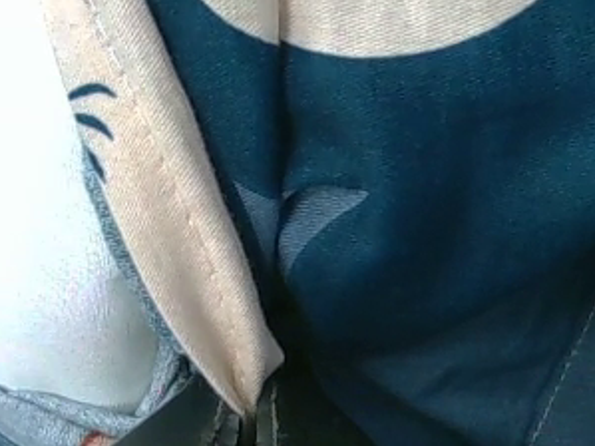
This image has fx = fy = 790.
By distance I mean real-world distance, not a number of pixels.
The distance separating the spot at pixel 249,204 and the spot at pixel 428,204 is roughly 2.3 cm.
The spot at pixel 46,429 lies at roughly 13.8 cm from the camera.
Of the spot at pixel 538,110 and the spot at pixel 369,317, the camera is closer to the spot at pixel 538,110.
